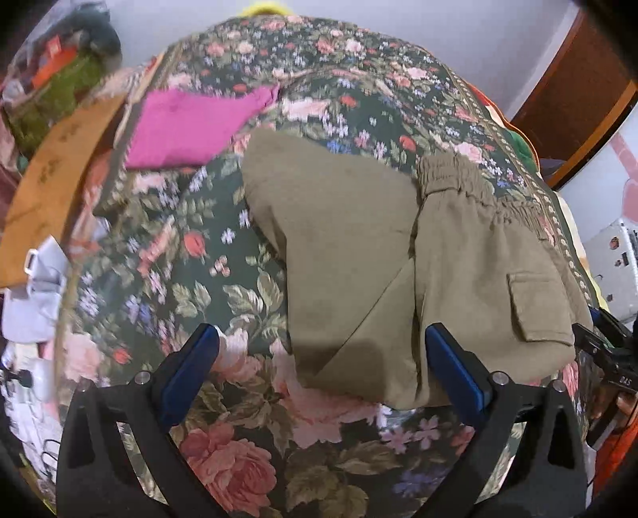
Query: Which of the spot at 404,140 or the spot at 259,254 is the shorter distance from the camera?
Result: spot at 259,254
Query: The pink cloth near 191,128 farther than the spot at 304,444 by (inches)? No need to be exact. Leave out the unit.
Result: 8
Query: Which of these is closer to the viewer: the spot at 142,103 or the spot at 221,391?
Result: spot at 221,391
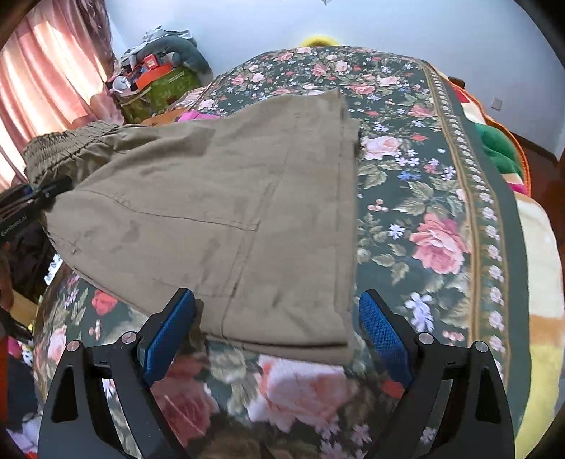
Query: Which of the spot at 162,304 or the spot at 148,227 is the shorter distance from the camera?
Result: spot at 162,304
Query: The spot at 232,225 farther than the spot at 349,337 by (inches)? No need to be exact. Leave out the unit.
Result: 2
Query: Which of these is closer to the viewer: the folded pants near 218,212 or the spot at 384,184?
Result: folded pants near 218,212
